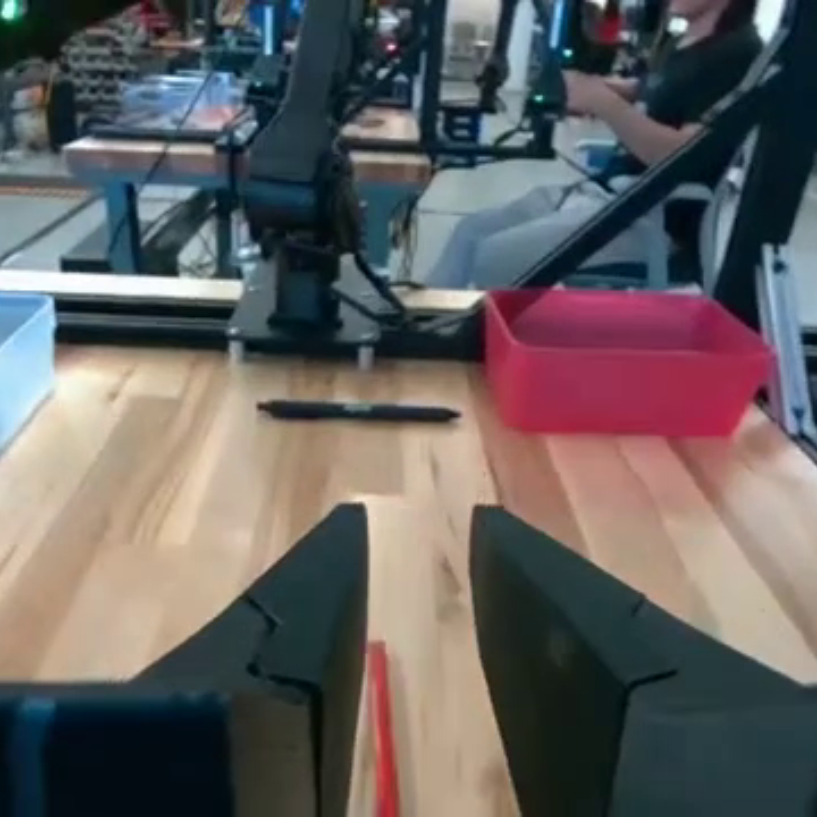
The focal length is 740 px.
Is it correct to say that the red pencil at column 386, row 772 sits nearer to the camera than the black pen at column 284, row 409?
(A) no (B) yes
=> B
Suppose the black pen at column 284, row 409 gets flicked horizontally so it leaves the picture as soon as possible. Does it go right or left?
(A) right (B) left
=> B
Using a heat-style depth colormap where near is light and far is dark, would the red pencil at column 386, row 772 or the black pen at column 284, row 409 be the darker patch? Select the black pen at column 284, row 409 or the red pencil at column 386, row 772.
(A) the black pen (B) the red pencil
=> A
